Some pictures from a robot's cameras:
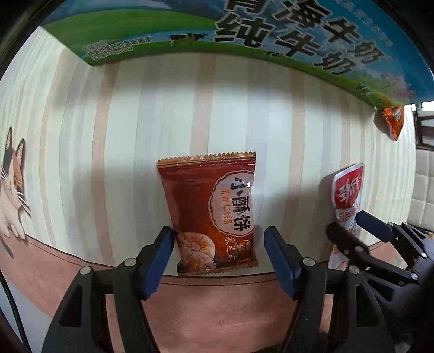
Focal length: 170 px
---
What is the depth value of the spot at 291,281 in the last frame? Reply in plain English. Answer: The camera is 62 mm from the spot at 291,281 in the last frame.
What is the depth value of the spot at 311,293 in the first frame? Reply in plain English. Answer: 48 mm or so.
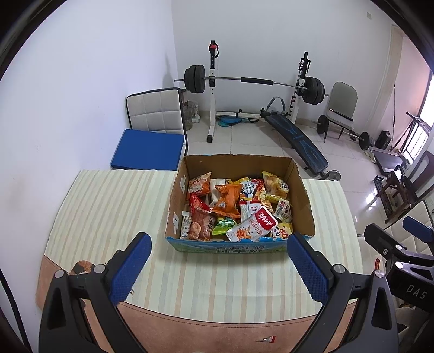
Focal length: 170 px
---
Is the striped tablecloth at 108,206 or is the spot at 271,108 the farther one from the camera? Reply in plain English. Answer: The spot at 271,108 lies farther out.
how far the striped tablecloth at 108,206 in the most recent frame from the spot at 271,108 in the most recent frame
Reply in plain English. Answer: About 2299 mm.
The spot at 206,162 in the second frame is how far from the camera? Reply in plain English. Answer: Roughly 529 mm from the viewpoint.
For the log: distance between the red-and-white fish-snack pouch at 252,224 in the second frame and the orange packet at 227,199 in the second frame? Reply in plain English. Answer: I get 96 mm.
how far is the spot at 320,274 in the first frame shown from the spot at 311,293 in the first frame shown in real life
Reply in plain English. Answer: About 13 mm apart.
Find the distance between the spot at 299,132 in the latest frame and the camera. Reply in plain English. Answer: Roughly 1806 mm from the viewpoint.
